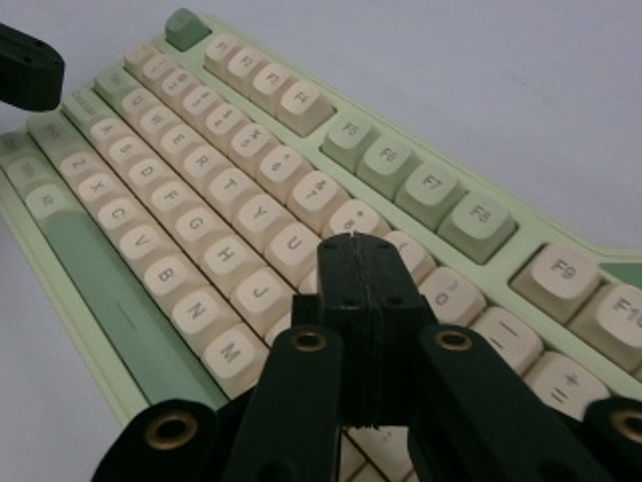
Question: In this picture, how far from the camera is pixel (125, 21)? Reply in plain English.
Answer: Pixel (125, 21) appears at a camera distance of 11.9 inches.

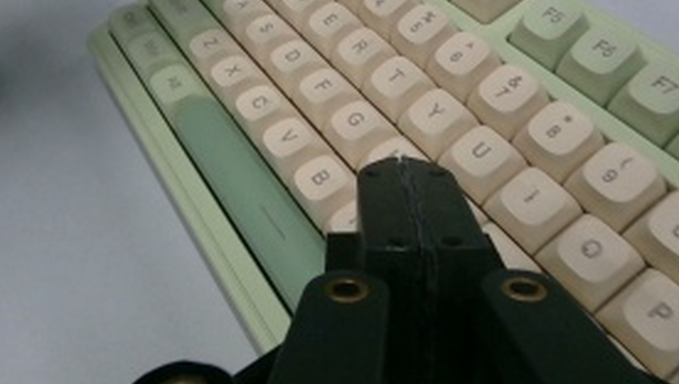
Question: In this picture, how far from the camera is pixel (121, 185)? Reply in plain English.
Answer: Pixel (121, 185) appears at a camera distance of 7.9 inches.

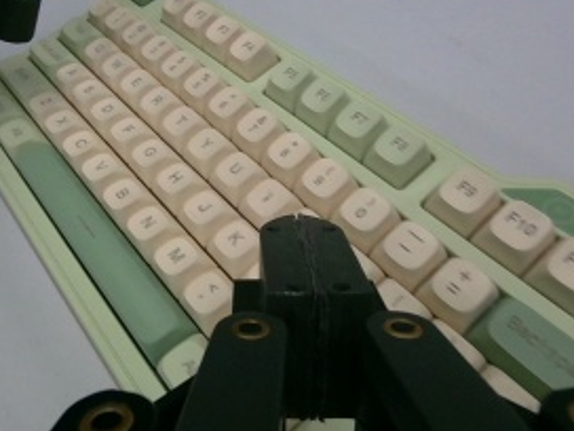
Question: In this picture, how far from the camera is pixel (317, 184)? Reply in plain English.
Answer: Pixel (317, 184) appears at a camera distance of 6.3 inches.

